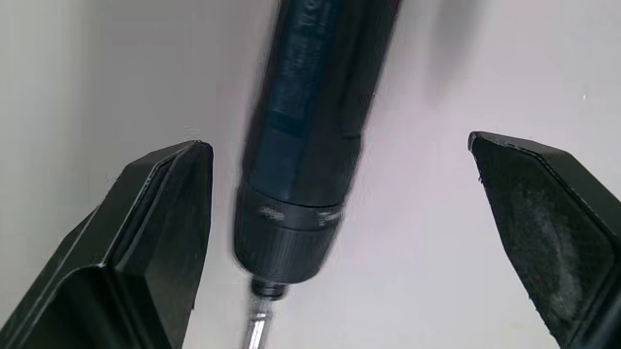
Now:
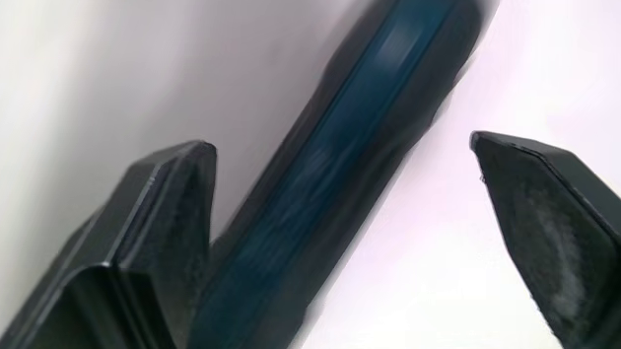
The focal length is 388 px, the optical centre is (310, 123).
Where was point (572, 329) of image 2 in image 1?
on the gripper
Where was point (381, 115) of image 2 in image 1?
moved
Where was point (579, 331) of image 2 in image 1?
on the gripper
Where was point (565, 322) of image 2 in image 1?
on the gripper
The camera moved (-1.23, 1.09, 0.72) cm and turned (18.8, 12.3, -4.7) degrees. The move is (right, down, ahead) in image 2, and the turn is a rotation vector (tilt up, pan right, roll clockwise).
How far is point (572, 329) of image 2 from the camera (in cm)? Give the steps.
In image 1: it moves with the camera, so can't triangulate
Depth by eye ≈ 6.8 cm
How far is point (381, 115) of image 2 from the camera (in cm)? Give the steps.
In image 1: it moved, so can't triangulate
Depth by eye ≈ 10.6 cm
